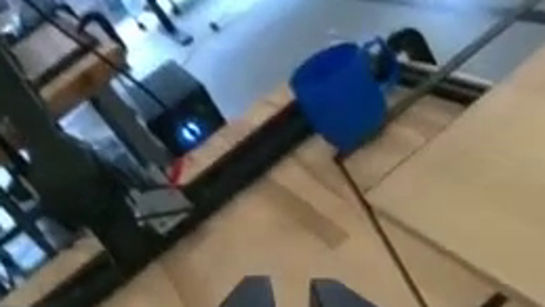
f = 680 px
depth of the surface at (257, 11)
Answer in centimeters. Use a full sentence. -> The estimated depth of the surface at (257, 11) from the camera is 412.2 cm.
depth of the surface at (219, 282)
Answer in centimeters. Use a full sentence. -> The estimated depth of the surface at (219, 282) from the camera is 70.1 cm.
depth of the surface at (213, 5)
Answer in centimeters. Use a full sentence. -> The estimated depth of the surface at (213, 5) from the camera is 457.5 cm.
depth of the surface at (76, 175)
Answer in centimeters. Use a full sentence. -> The estimated depth of the surface at (76, 175) from the camera is 73.7 cm.
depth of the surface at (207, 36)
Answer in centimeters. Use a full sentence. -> The estimated depth of the surface at (207, 36) from the camera is 422.7 cm.
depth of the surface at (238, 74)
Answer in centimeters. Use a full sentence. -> The estimated depth of the surface at (238, 74) from the camera is 347.4 cm.
